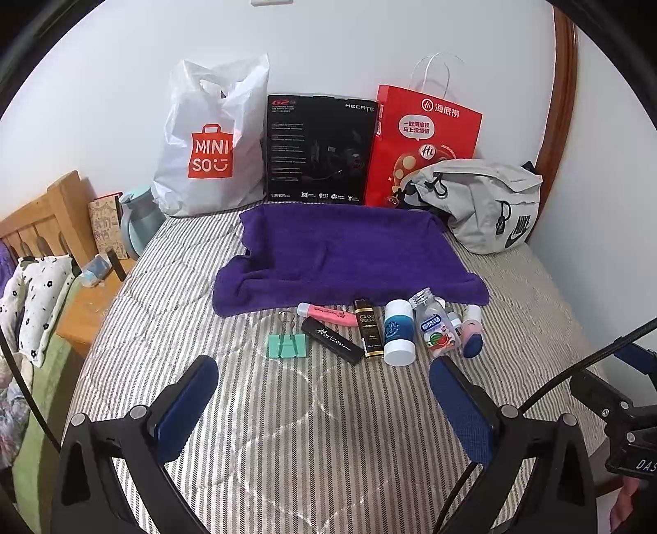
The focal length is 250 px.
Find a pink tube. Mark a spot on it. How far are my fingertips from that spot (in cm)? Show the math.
Where the fingertips would meet: pixel (324, 350), depth: about 13.1 cm
Pink tube: pixel (304, 310), depth: about 30.9 cm
Ahead = object depth - fingertip depth = 30.9 - 13.1 = 17.8 cm
Right of the fingertips: about -2.4 cm
Down from the fingertips: about -0.3 cm
Distance = sqrt(ahead^2 + right^2 + down^2) = sqrt(17.8^2 + (-2.4)^2 + (-0.3)^2) = 18.0 cm
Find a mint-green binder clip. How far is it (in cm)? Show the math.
Location: (281, 345)
Edges: (272, 334), (303, 334)
Apparent span = 303 - 272 = 31 px
True span: about 3.5 cm
Distance from the camera = focal length * true span / apparent span = 250 * 3.5 / 31 = 28.2 cm
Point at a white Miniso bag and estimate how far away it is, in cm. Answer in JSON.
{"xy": [210, 165], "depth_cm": 38.5}
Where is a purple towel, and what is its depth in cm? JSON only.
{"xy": [320, 254], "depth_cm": 38.9}
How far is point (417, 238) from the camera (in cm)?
45.8
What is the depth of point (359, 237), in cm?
43.9
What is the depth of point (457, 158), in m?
0.439
